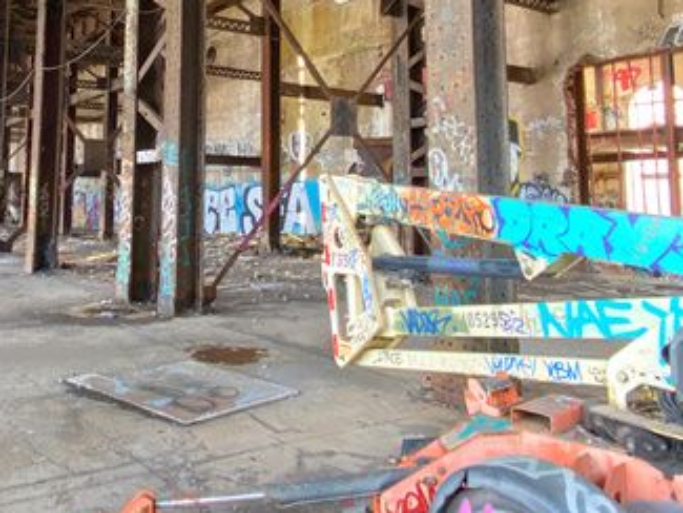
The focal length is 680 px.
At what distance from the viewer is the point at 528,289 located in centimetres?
830

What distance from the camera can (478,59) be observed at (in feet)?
14.3

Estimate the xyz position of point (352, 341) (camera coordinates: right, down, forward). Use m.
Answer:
(0.01, 0.34, 3.16)

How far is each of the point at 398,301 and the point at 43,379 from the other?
2944 millimetres

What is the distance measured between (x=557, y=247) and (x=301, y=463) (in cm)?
179

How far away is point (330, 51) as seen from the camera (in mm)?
18444

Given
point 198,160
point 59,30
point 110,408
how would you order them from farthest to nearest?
point 59,30, point 198,160, point 110,408

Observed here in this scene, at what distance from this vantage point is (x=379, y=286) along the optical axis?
10.1 feet

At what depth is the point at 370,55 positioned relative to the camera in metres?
17.2

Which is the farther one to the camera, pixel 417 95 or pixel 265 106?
pixel 265 106

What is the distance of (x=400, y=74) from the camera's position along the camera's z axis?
10.5 meters

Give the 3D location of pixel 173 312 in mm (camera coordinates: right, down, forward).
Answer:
(-1873, 563, 7463)

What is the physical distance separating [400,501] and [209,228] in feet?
61.4

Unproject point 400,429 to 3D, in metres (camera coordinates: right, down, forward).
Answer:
(0.27, 0.91, 4.19)

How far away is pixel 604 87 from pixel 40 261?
11.0 m

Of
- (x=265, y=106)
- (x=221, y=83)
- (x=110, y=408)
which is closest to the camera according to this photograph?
(x=110, y=408)

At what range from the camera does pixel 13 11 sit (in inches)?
588

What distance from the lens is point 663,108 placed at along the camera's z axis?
1313 centimetres

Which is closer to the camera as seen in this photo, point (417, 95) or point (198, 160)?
point (198, 160)

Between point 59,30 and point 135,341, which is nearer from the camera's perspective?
point 135,341

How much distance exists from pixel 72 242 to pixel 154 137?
11.1 metres

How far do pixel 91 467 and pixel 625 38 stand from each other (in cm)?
1293

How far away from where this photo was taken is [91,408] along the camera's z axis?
424 centimetres
